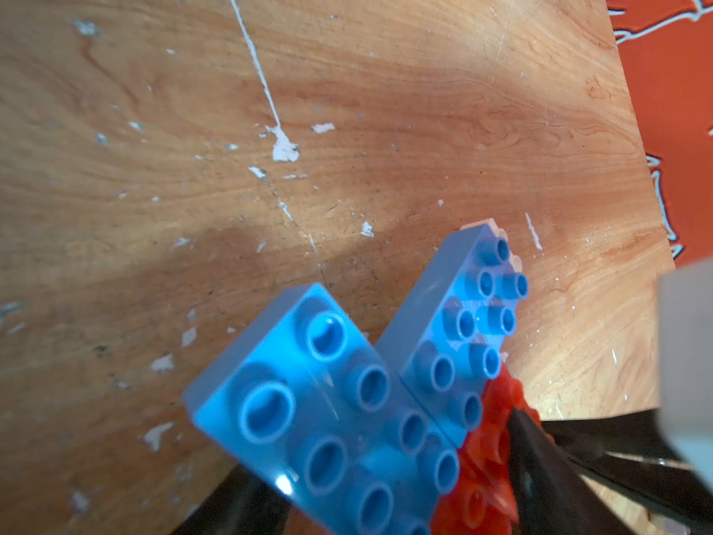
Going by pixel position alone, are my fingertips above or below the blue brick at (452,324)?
below

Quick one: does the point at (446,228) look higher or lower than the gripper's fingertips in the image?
higher

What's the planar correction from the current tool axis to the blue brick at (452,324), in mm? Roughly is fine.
right 19, up 32

